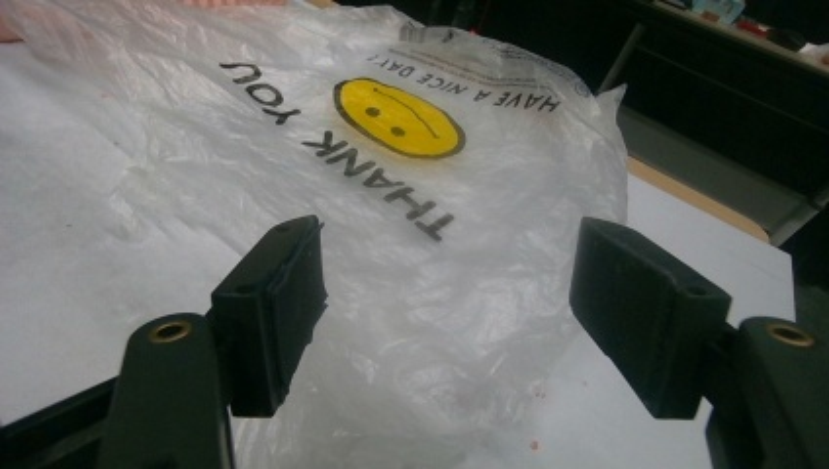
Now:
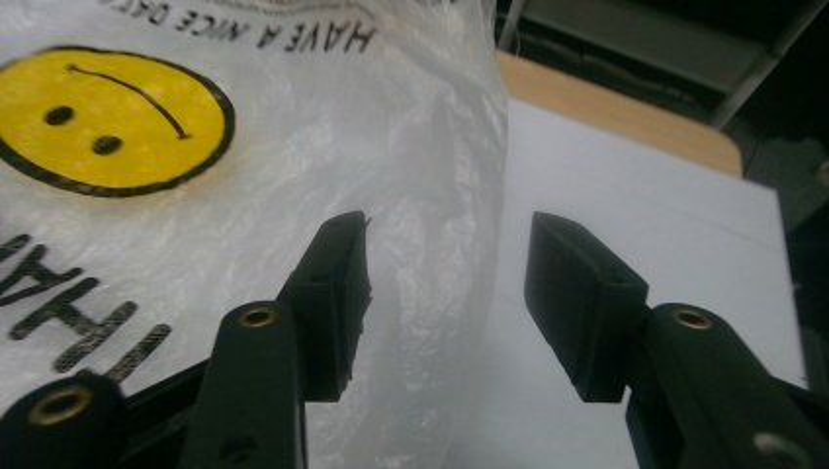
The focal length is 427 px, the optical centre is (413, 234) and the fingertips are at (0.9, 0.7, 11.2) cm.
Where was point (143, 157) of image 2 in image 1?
[417, 141]
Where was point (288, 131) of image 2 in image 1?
[499, 145]
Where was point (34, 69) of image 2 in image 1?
[358, 86]
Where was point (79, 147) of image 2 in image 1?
[386, 129]
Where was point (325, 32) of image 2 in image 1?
[526, 98]
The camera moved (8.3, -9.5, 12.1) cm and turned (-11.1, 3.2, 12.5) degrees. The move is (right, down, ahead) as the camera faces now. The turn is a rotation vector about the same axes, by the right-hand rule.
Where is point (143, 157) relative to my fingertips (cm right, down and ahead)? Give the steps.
In image 1: (417, 141)
Lens distortion: small
Corrected for the turn = (417, 141) rotated by (11.1, -3.2, -12.5) degrees = (362, 54)
Shift in x = 362 - 143 = 219 px
Pixels from centre = 362 - 413 = -51 px
Depth = (focal length * move right - pixels from centre * move ahead) / shift = (427 * 8.3 - (-51) * 12.1) / 219 = (3544.1 - (-617.1)) / 219 = 4161.2 / 219 = 19.0 cm
Right of the camera: about -12.2 cm
Down from the camera: about -3.5 cm
From the fingertips = (right, down, depth) - fingertips = (-12.2, -3.5, 19.0) - (0.9, 0.7, 11.2) = (-13.1, -4.2, 7.8) cm
Would closing now pinch that exact spot? no
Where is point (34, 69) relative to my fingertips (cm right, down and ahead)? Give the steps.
In image 1: (358, 86)
Lens distortion: small
Corrected for the turn = (358, 86) rotated by (11.1, -3.2, -12.5) degrees = (284, 4)
Shift in x = 284 - 34 = 250 px
Pixels from centre = 284 - 413 = -129 px
Depth = (focal length * move right - pixels from centre * move ahead) / shift = (427 * 8.3 - (-129) * 12.1) / 250 = (3544.1 - (-1560.9)) / 250 = 5105 / 250 = 20.4 cm
Right of the camera: about -18.3 cm
Down from the camera: about -8.0 cm
From the fingertips = (right, down, depth) - fingertips = (-18.3, -8.0, 20.4) - (0.9, 0.7, 11.2) = (-19.2, -8.7, 9.2) cm
Would closing now pinch that exact spot? no
